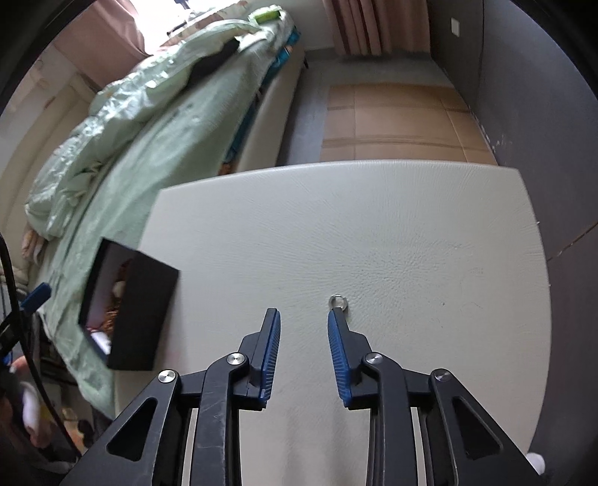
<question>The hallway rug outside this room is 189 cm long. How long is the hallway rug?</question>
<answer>189 cm</answer>
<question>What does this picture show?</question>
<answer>A black two-fingered gripper reaches over a pale tabletop towards a small shiny ring-like object, with an open dark box to the left and a bed behind.</answer>
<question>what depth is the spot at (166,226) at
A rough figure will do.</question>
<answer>0.24 m.</answer>
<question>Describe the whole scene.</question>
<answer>The view looks down past two gripper fingers onto a pale surface holding a small shiny ring-like object and an open dark box. Beyond it are a bed with light green bedding, a flattened piece of cardboard on the floor and pinkish-brown curtains. A dark grey wall runs along the right side.</answer>
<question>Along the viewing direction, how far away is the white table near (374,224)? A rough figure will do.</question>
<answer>0.17 m.</answer>
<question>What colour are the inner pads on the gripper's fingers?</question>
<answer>Dark blue</answer>
